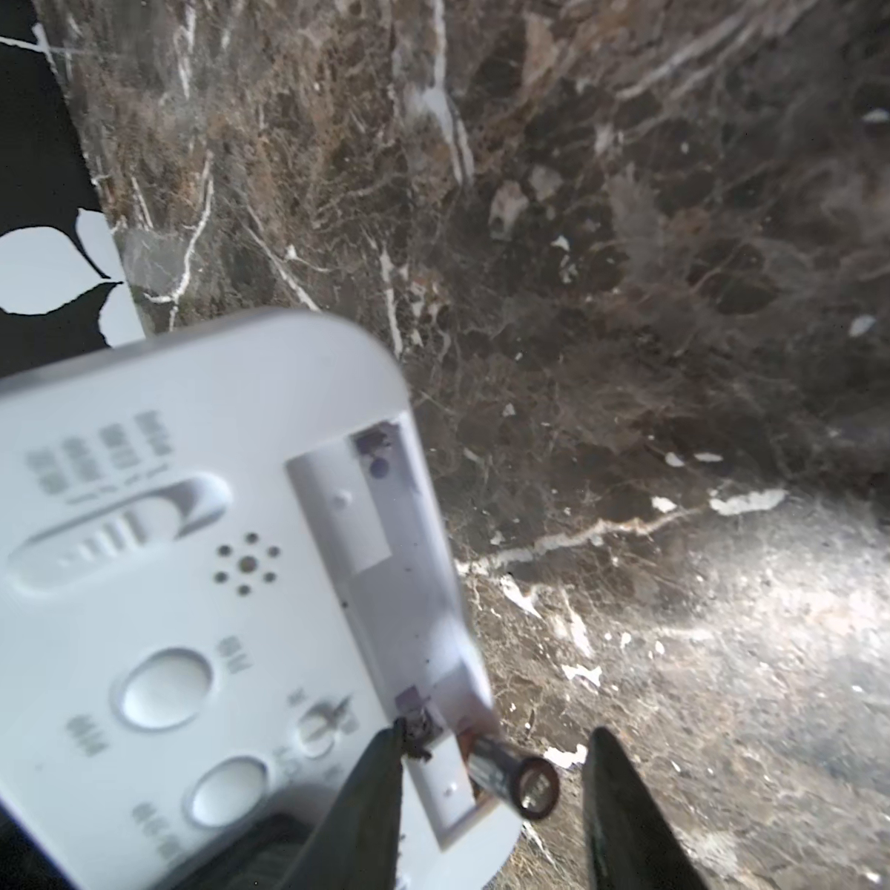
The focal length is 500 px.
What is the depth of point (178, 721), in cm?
7.8
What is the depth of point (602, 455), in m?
0.15
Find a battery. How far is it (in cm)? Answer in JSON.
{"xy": [519, 776], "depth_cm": 10.2}
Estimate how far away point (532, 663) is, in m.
0.20
